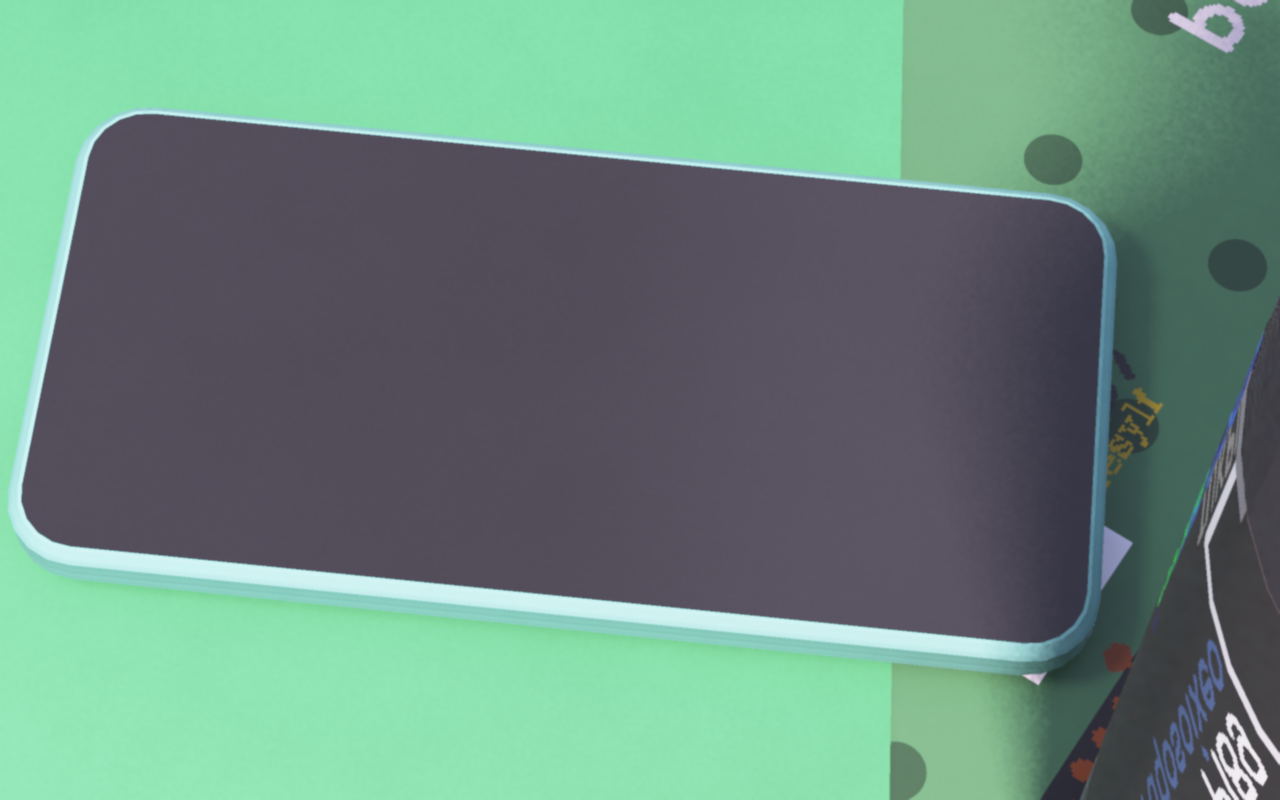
Is the phone at (575, 391) less than 200 millimeters out from the lens? (Y/N)
N
Can you estimate how far the phone at (575, 391) is from the surface at (1082, 348)? (Unit: mm) Just the number.
70
Say the depth of the surface at (735, 288). (Unit: mm) Just the number.
468
